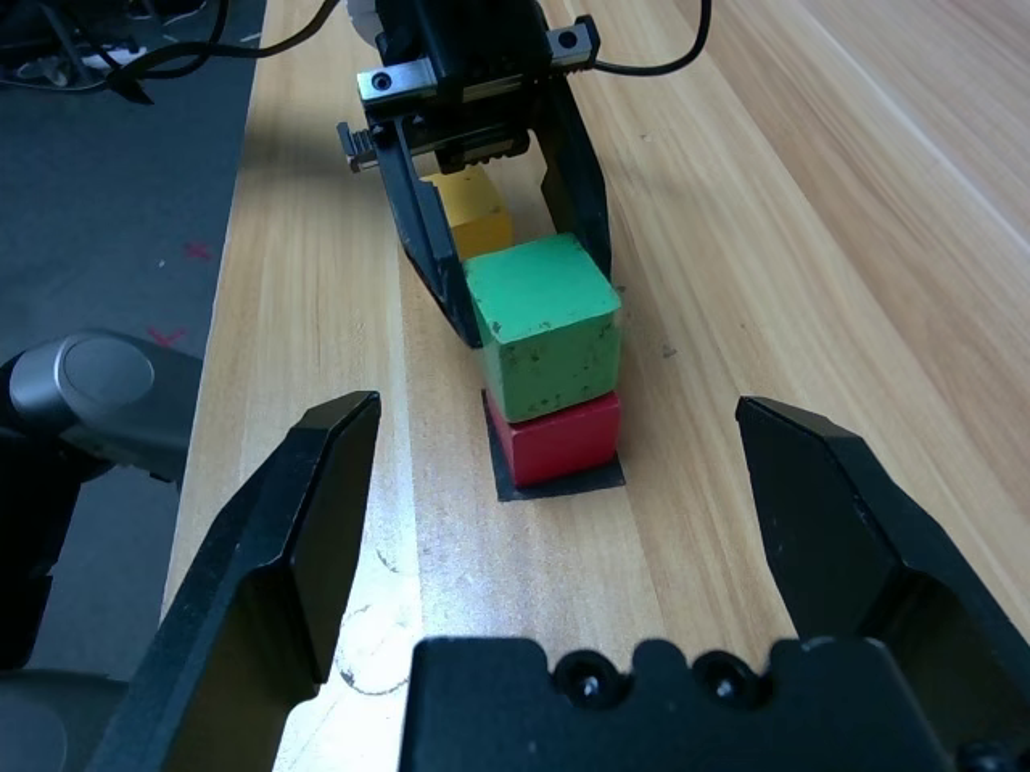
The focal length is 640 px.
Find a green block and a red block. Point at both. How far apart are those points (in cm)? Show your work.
Green block: pixel (541, 322), depth ≈ 18.8 cm
Red block: pixel (554, 438), depth ≈ 22.2 cm
Difference in the image plane ≈ 3.7 cm
Depth difference = 22.2 - 18.8 = 3.4 cm
Distance = √(difference in the image plane² + depth difference²) = √(3.7² + 3.4²) = 5.0 cm
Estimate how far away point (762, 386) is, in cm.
26.4
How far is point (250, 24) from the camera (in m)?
2.17
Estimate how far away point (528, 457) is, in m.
0.23
